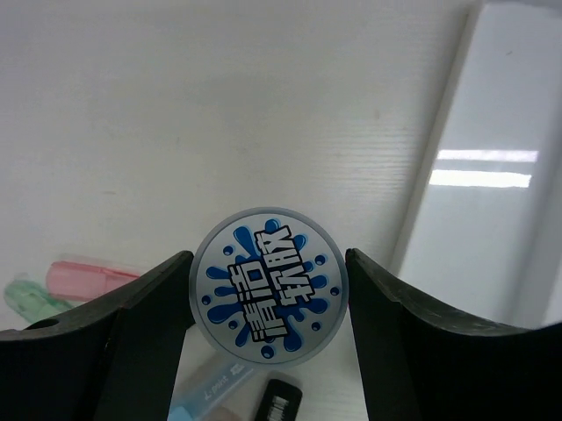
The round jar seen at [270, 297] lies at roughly 0.134 m from the camera.
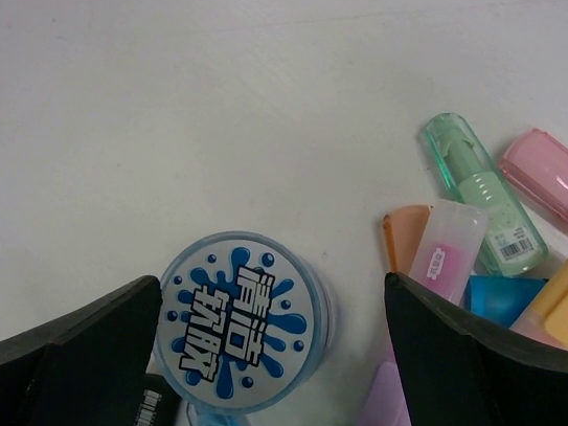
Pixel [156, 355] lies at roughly 0.149 m from the camera.
